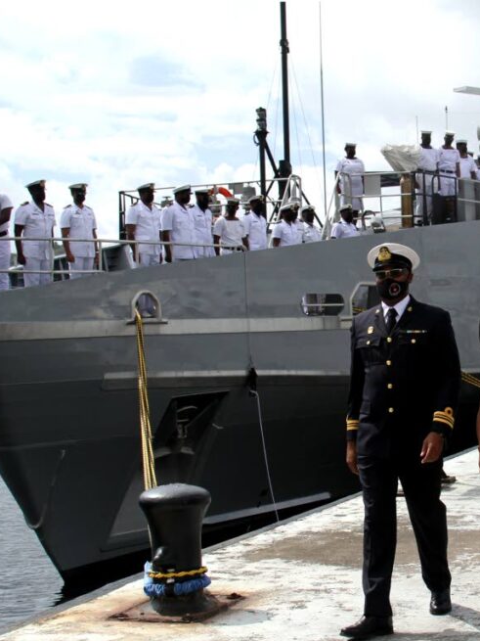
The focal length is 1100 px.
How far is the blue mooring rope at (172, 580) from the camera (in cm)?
532.0
